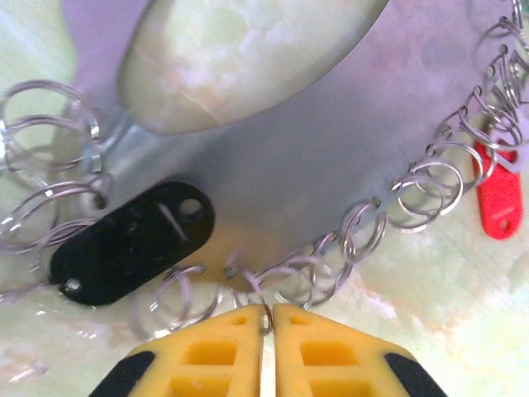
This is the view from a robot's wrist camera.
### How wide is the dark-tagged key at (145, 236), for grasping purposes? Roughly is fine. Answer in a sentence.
In reality, the dark-tagged key at (145, 236) is 0.02 m wide.

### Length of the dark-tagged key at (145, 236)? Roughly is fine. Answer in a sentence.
The longest visible dimension of the dark-tagged key at (145, 236) is 0.05 m.

